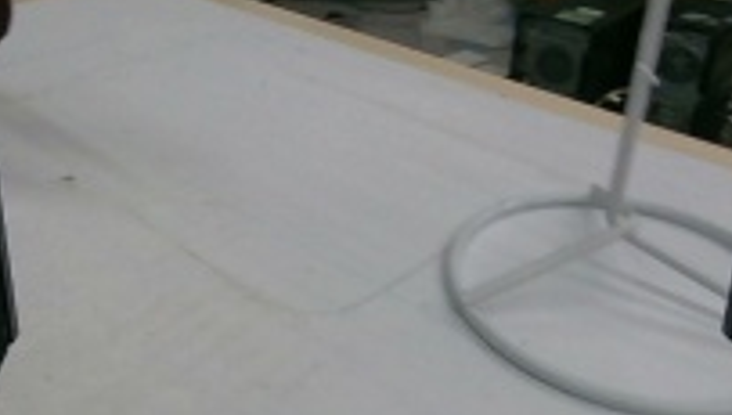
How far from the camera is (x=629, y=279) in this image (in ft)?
1.08

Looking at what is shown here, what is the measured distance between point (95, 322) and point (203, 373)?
0.05 meters

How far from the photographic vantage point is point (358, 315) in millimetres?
299

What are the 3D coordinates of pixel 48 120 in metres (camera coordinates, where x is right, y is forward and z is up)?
(-0.183, 0.431, 0.050)

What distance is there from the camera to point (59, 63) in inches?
20.06

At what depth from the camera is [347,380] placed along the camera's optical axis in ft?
0.88

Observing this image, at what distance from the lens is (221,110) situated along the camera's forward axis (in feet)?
1.49

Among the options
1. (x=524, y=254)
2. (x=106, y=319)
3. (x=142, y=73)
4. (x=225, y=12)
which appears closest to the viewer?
(x=106, y=319)

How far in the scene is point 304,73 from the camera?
0.51m

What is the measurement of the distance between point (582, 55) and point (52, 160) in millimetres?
1368

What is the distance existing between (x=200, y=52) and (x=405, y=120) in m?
0.17

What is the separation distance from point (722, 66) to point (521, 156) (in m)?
1.50

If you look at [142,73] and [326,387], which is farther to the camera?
[142,73]

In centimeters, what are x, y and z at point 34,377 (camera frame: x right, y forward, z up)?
(-11.3, 25.9, -5.8)

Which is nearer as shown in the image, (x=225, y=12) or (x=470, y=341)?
(x=470, y=341)

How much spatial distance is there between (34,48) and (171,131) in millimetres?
184

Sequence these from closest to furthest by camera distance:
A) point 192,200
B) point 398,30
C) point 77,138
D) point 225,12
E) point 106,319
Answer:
point 106,319 < point 192,200 < point 77,138 < point 225,12 < point 398,30

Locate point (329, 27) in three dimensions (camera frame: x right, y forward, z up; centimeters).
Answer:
(-3.2, 65.7, 15.3)

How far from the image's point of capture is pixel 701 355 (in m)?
0.29

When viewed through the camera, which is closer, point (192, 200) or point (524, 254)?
point (524, 254)

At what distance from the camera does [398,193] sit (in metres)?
0.38

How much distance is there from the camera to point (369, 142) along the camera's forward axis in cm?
42.4

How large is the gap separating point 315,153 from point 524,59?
54.60 inches
